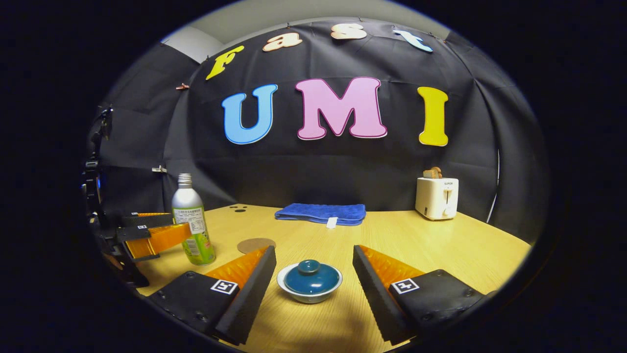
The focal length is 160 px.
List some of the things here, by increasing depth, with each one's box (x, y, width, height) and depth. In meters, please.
blue lidded bowl: [277, 259, 65, 44]; 0.142 m
green bottle: [172, 174, 44, 92]; 0.192 m
brown round coaster: [237, 238, 39, 15]; 0.341 m
white toaster: [415, 177, 43, 43]; 0.445 m
yellow letter I: [417, 87, 31, 60]; 0.528 m
pink letter M: [295, 77, 92, 63]; 0.567 m
blue towel: [275, 203, 91, 23]; 0.587 m
blue letter U: [222, 84, 56, 60]; 0.690 m

